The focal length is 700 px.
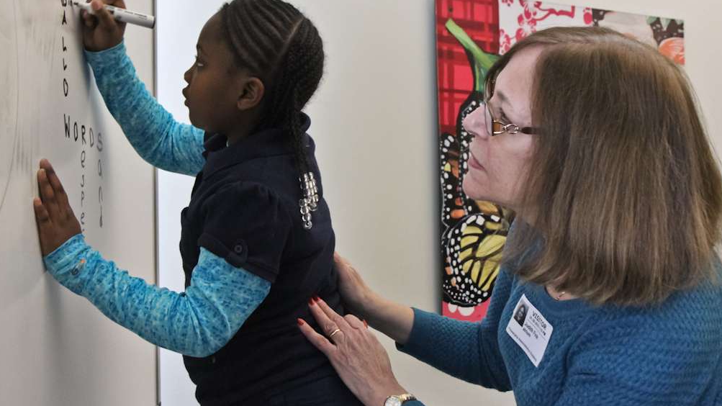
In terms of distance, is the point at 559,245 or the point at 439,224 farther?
the point at 439,224

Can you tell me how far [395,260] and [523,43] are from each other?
1.05m

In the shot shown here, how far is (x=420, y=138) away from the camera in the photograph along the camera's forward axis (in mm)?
1964

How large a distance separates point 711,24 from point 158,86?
5.97 feet

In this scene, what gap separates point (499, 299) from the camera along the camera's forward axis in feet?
3.95

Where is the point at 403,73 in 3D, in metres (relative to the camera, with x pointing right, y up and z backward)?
(0.12, 0.36, -1.95)

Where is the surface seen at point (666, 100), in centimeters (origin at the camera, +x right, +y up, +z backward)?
(37, 12, -86)

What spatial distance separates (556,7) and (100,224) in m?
1.62

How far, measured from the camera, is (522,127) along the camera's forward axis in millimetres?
922

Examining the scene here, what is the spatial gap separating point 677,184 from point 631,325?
0.59 feet

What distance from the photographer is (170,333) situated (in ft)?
2.69

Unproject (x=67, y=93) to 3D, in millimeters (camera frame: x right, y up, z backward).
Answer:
(-365, 136, -854)

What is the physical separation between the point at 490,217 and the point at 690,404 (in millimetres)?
1219

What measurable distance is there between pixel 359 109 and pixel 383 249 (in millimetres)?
391

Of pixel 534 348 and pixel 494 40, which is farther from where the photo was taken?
pixel 494 40

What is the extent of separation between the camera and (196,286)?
84cm

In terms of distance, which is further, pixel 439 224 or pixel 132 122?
pixel 439 224

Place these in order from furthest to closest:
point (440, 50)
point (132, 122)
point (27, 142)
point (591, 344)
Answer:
1. point (440, 50)
2. point (132, 122)
3. point (591, 344)
4. point (27, 142)

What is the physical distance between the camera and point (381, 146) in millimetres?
1923

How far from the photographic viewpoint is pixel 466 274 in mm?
2003

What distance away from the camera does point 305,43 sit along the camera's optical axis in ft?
3.24

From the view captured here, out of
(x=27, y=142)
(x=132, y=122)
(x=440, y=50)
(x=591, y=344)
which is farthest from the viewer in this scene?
(x=440, y=50)

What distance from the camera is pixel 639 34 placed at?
88.3 inches
